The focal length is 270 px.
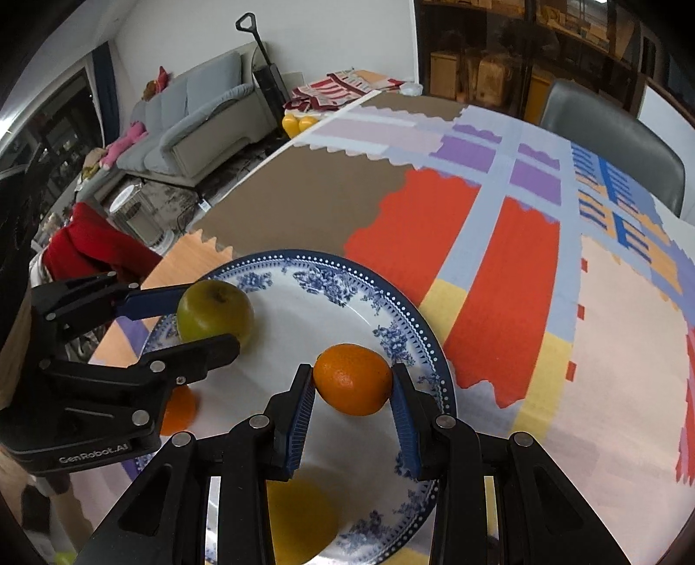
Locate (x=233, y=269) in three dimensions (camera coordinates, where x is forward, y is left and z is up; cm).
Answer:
(18.5, 8.8, 2.2)

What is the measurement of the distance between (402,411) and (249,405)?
98 mm

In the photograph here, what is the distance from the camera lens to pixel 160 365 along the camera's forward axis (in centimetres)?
9.0

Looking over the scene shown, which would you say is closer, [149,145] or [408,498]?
[408,498]

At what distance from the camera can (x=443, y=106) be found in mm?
334

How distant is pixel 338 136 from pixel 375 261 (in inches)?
8.50

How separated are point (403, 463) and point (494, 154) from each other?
1.040ft

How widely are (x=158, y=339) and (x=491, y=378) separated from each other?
230 millimetres

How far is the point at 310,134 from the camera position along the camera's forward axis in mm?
313

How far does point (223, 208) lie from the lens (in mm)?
247

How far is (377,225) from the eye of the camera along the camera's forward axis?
20.6cm

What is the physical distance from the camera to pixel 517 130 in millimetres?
283

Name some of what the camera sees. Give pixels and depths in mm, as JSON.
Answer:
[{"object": "yellow fruit", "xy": [304, 517], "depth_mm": 80}]

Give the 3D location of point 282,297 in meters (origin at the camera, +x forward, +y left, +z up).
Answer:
(0.175, 0.046, 0.001)

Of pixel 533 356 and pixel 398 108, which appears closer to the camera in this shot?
pixel 533 356

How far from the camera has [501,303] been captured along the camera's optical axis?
0.159 meters

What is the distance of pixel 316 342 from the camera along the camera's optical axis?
0.521 feet

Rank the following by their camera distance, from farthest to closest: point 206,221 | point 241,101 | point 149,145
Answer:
point 149,145 → point 241,101 → point 206,221
